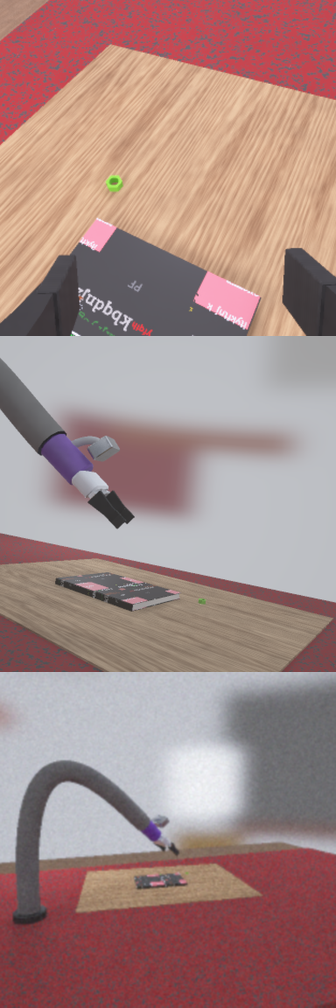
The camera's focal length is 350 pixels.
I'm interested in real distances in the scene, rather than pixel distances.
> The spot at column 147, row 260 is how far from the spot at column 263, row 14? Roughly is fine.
Close to 39cm.
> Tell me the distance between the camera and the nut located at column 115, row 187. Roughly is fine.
It's about 29cm away.
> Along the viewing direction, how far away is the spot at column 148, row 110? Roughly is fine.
Its depth is about 37cm.
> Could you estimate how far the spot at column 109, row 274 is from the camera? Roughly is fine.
Somewhere near 24cm.
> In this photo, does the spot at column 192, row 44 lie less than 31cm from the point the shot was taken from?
No
